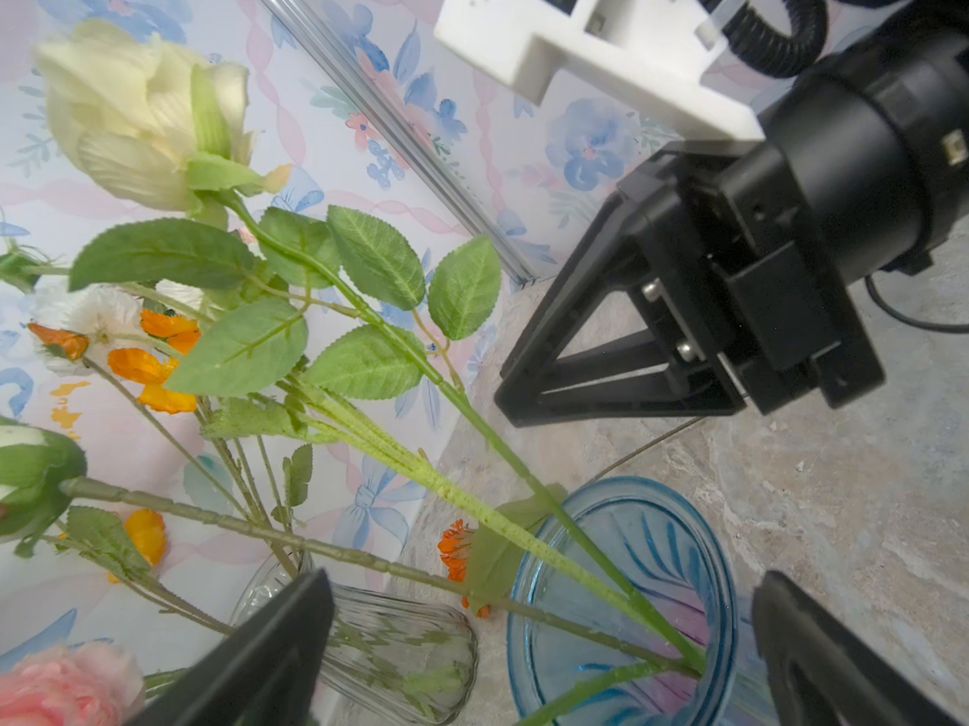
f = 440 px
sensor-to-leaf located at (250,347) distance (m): 0.188
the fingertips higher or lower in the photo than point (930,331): lower
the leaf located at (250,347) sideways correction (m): left: 0.124
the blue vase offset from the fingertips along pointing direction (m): 0.079
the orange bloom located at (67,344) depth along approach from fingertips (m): 0.168
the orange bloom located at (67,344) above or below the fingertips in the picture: above
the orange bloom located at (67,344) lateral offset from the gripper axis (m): left: 0.279
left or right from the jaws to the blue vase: right
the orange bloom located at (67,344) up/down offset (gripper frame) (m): down: 0.031
